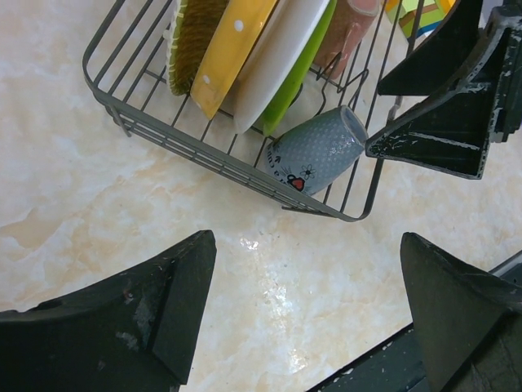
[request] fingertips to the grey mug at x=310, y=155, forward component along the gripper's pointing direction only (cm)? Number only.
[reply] 15.2
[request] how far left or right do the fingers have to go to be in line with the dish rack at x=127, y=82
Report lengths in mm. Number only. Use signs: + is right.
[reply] -178
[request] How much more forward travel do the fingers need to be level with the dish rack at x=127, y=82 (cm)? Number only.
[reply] 23.0
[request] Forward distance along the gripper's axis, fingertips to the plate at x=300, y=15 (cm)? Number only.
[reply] 15.2
